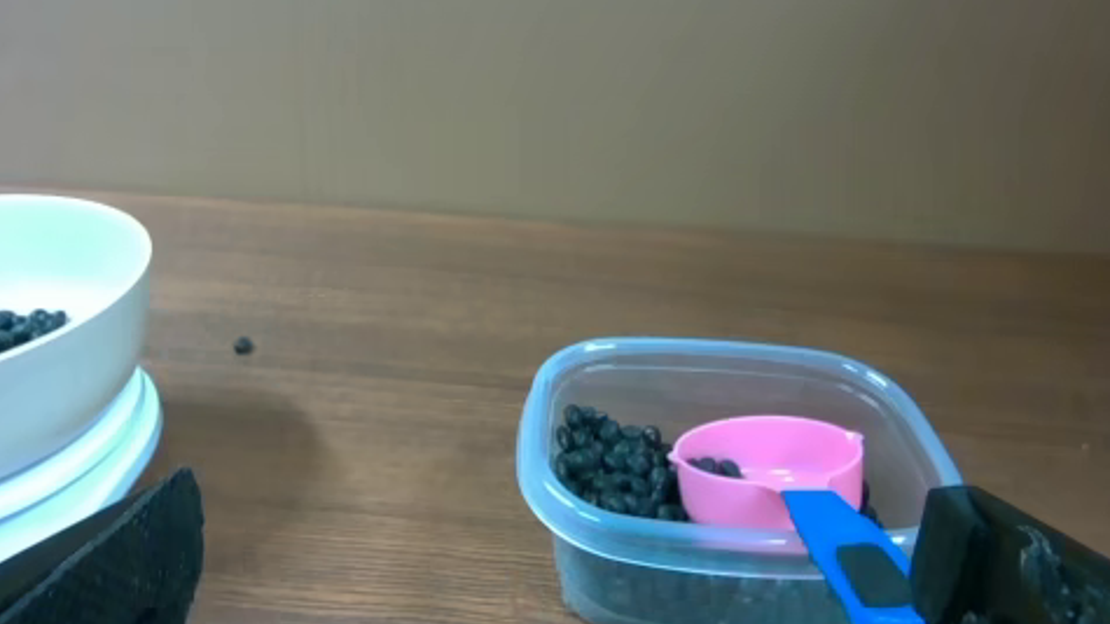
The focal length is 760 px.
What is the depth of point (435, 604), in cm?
29.7
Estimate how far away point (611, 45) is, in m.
0.580
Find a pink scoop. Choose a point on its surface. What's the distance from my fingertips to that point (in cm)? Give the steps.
Where the fingertips would meet: pixel (570, 520), depth ≈ 9.5 cm
Pink scoop: pixel (795, 452), depth ≈ 32.8 cm
Ahead = object depth - fingertip depth = 32.8 - 9.5 = 23.3 cm
Right of the fingertips ≈ 9.7 cm
Down from the fingertips ≈ 5.7 cm
Distance = √(ahead² + right² + down²) = √(23.3² + 9.7² + 5.7²) = 25.9 cm
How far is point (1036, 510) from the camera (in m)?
0.365
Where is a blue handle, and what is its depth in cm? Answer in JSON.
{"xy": [830, 524], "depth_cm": 23.6}
